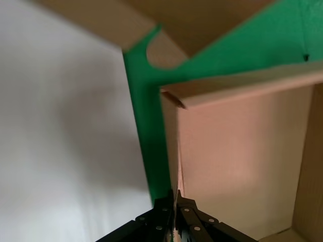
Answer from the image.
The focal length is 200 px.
Which is farther away in this picture, pixel (313, 58) or pixel (200, 64)?
pixel (313, 58)

Tell me the distance between the camera and pixel (124, 208). (Unit: inches) Round it. Digits only.
9

What's the length of the vector from the green sheet at (146, 150) to pixel (66, 93)? (Unit: inches) Round it. Digits only.
4

please estimate depth for the green sheet at (146, 150)
(Unit: inches) Round it. Digits only.
9

What's the straight distance from pixel (50, 158) over to pixel (200, 64)? (Unit: inches) Round it. Digits only.
8

So how far away from us is pixel (66, 93) in this picture? (Unit: inches) Round it. Digits only.
8

